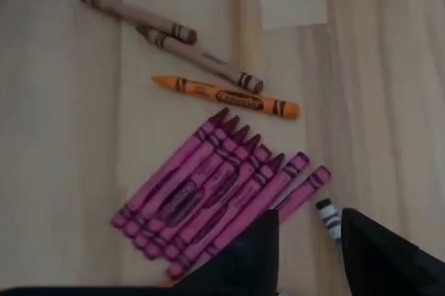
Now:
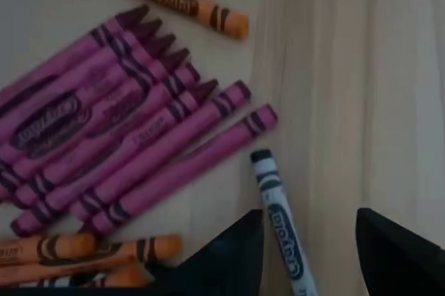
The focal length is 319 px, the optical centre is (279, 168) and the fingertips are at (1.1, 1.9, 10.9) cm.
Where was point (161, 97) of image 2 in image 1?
[248, 172]
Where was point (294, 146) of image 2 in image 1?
[346, 193]
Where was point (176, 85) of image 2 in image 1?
[257, 161]
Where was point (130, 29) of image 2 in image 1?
[219, 127]
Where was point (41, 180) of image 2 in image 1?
[179, 240]
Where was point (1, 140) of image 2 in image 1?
[150, 217]
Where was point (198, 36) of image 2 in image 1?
[265, 123]
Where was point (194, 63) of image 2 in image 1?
[265, 143]
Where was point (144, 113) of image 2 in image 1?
[238, 185]
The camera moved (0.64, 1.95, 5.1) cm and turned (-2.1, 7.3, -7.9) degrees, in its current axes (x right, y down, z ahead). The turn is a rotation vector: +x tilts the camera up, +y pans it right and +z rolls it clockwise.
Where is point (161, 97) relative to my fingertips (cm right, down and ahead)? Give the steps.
Same point in image 1: (248, 172)
Lens distortion: small
Corrected for the turn = (248, 172) rotated by (2.1, -7.3, 7.9) degrees = (207, 153)
Disparity in y = 153 − 97 = 56 px
Pixels from centre = 153 − 168 = -15 px
Depth = (focal length × move down − pixels from centre × move ahead) ÷ disparity = (319 × 1.95 − (-15) × 5.1) ÷ 56 = (622.05 − (-76.5)) ÷ 56 = 698.55 ÷ 56 = 12.5 cm
Right of the camera = (x − centre x) × depth ÷ focal length = (161 − 279) × 12.5 ÷ 319 = -4.6 cm
Down from the camera = (y − centre y) × depth ÷ focal length = (97 − 168) × 12.5 ÷ 319 = -2.8 cm
From the fingertips = (right, down, depth) − fingertips = (-4.6, -2.8, 12.5) − (1.1, 1.9, 10.9) = (-5.7, -4.7, 1.6) cm
Between the fingers? no
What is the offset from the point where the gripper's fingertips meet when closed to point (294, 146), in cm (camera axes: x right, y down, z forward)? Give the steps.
Same point in image 1: (346, 193)
Lens distortion: small
Corrected for the turn = (346, 193) rotated by (2.1, -7.3, 7.9) degrees = (301, 187)
Disparity in y = 187 − 146 = 41 px
Pixels from centre = 187 − 168 = 19 px
Depth = (focal length × move down − pixels from centre × move ahead) ÷ disparity = (319 × 1.95 − 19 × 5.1) ÷ 41 = (622.05 − 96.9) ÷ 41 = 525.15 ÷ 41 = 12.8 cm
Right of the camera = (x − centre x) × depth ÷ focal length = (294 − 279) × 12.8 ÷ 319 = 0.6 cm
Down from the camera = (y − centre y) × depth ÷ focal length = (146 − 168) × 12.8 ÷ 319 = -0.9 cm
From the fingertips = (right, down, depth) − fingertips = (0.6, -0.9, 12.8) − (1.1, 1.9, 10.9) = (-0.5, -2.8, 1.9) cm
Between the fingers? no
